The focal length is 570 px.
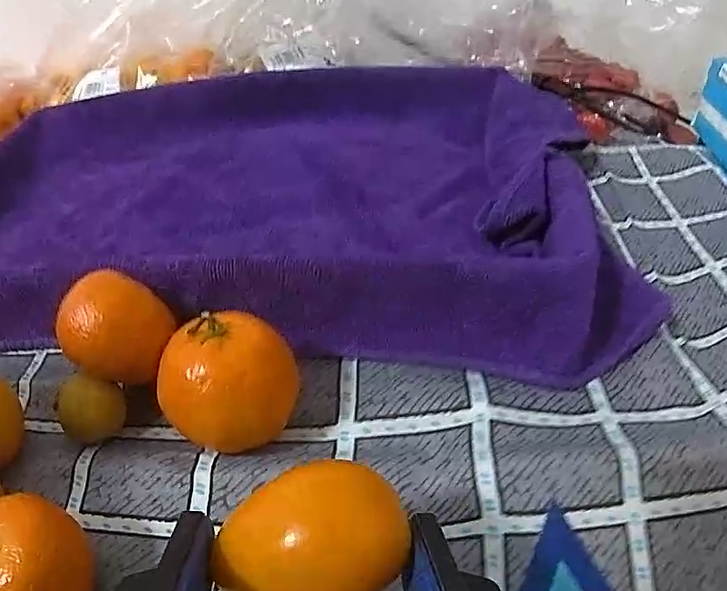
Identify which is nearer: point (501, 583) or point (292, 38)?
point (501, 583)

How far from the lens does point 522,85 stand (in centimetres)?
30.3

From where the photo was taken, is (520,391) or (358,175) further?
(358,175)

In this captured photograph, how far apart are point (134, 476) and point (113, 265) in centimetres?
7.6

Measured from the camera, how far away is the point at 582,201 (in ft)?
0.688

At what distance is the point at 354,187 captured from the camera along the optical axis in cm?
28.0

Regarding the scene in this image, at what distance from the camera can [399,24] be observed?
1.116ft

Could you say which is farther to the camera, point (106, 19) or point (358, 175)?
point (106, 19)

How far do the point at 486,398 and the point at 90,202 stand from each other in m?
0.244

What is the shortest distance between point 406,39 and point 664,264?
21.8cm

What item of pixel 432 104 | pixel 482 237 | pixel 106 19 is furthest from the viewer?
pixel 106 19

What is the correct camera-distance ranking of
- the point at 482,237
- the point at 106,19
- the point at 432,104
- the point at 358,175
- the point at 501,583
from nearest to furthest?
the point at 501,583 < the point at 482,237 < the point at 358,175 < the point at 432,104 < the point at 106,19

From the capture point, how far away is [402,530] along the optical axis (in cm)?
10.0

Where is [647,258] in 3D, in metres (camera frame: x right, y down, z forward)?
(0.130, -0.021, 0.237)

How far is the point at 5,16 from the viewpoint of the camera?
1.431ft

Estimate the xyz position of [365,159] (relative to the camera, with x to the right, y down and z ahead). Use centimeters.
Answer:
(0.2, -7.4, 30.4)

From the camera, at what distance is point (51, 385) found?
0.191 metres

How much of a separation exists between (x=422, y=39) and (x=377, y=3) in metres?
0.038

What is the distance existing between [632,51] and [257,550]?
0.427 m

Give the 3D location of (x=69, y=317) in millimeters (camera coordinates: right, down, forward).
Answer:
(-94, 5, 165)

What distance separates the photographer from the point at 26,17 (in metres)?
0.440

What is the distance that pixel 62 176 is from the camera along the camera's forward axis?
1.065ft

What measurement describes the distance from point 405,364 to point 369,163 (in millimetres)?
145
